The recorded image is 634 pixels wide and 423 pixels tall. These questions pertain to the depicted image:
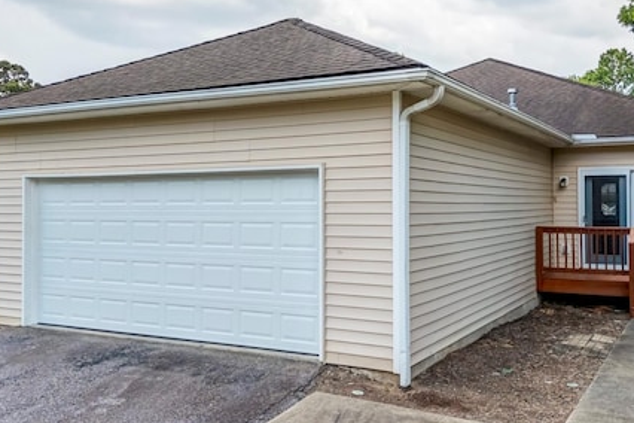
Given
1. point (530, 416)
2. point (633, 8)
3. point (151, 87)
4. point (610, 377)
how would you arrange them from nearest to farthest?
point (530, 416) < point (610, 377) < point (151, 87) < point (633, 8)

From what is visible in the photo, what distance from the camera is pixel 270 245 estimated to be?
5.86 meters

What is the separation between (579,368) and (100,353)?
497cm

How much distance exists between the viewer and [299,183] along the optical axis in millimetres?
5682

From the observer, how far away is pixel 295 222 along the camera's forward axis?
5704 millimetres

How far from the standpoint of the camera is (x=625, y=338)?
6.79m

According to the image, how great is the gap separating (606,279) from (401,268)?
5.10 metres

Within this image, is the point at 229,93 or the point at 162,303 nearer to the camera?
the point at 229,93

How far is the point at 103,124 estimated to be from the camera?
668 centimetres

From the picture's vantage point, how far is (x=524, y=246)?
8677mm

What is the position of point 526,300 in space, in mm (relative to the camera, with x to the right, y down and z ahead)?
(3257, 1373, 8625)

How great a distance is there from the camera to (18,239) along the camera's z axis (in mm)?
7342

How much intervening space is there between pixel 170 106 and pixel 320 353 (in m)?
2.94

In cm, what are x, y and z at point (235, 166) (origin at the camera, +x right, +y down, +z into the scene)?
(-84, -48, 589)

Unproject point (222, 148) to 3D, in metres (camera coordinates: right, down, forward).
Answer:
(-1.00, -0.67, 5.97)

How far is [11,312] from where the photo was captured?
7.42m

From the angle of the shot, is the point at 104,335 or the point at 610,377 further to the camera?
the point at 104,335

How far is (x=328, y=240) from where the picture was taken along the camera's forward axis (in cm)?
543

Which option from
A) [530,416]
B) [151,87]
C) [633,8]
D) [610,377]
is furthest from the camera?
[633,8]

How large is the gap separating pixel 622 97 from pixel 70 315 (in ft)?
34.7

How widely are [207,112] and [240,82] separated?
72cm

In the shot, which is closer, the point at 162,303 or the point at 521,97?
the point at 162,303

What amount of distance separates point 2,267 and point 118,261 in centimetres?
185
